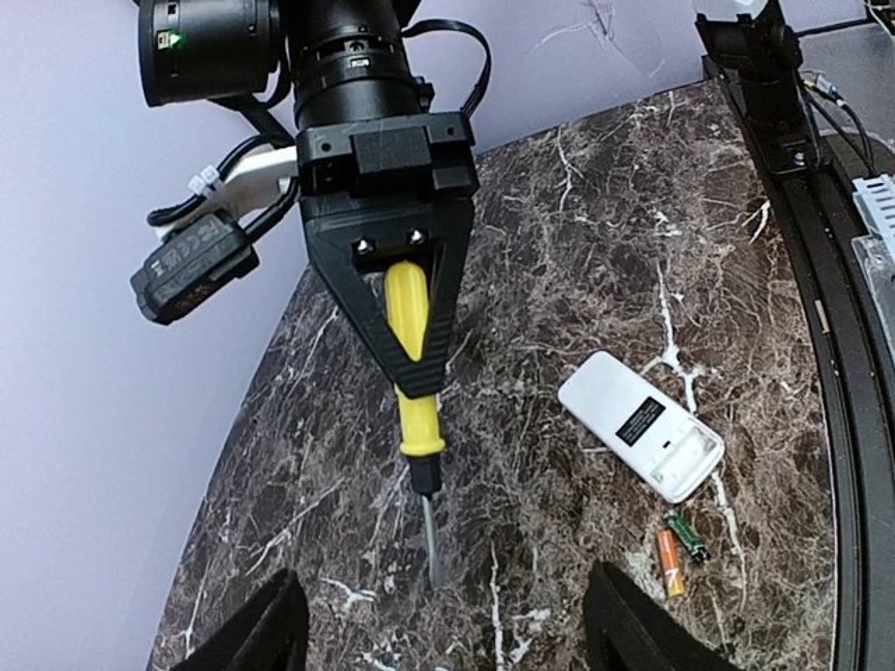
Q1. Which of the white rectangular remote control or the yellow handle has the larger y coordinate if y increases upward in the image?
(1) the yellow handle
(2) the white rectangular remote control
A1. 1

Q2. If you slide a card upward over the picture from the bottom, which of the yellow handle or the white rectangular remote control disappears sooner?
(1) the yellow handle
(2) the white rectangular remote control
A2. 2

Q3. To shrink the gap between the white rectangular remote control and the yellow handle, which way in the picture should the white rectangular remote control be slid, left or right?
(1) right
(2) left
A3. 2

Q4. If the camera wanted to lean toward the white rectangular remote control, which way would it lean, left or right?
(1) right
(2) left
A4. 1

Q5. By the rule that equal-sized things look smaller with distance, which of two equal-sized objects at these positions would seem smallest, the white rectangular remote control or the yellow handle?
(1) the yellow handle
(2) the white rectangular remote control
A5. 2

Q6. Which would a lidar pulse from the camera bounce back from sooner: the yellow handle or the white rectangular remote control?
(1) the white rectangular remote control
(2) the yellow handle
A6. 2

